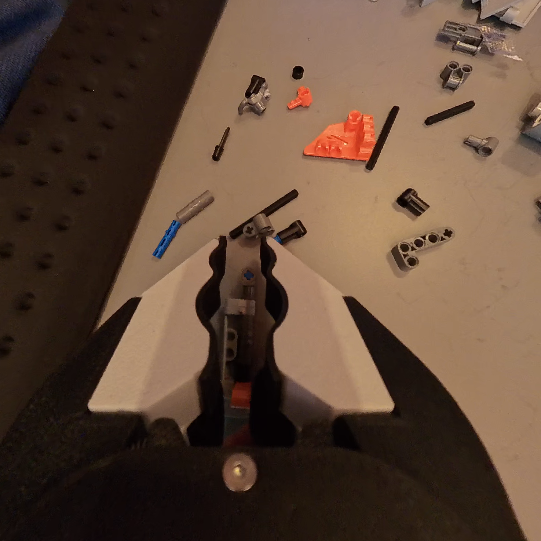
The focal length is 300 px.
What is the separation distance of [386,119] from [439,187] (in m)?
0.054

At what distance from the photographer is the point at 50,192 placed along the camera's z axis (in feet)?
0.492

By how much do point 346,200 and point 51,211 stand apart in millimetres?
164

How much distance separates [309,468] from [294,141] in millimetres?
178

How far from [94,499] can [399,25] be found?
0.290 m

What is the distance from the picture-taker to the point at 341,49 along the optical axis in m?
0.206

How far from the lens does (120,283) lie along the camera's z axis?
160 mm

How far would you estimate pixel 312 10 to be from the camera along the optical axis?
0.215 m

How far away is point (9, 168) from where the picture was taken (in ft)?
0.504

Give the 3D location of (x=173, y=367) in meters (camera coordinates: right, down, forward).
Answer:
(-0.024, 0.023, 0.069)

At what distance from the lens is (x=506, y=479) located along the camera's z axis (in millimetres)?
144

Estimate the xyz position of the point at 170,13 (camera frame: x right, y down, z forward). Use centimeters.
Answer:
(-6.6, -16.7, 18.4)

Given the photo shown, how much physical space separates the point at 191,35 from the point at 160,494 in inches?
9.38

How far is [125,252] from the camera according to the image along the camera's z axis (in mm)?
164

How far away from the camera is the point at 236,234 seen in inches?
6.55

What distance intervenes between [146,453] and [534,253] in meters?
0.207

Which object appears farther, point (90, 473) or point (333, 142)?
point (333, 142)

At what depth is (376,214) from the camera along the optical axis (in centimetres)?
17.6

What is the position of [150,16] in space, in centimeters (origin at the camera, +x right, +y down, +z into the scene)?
(-7.9, -16.4, 18.2)
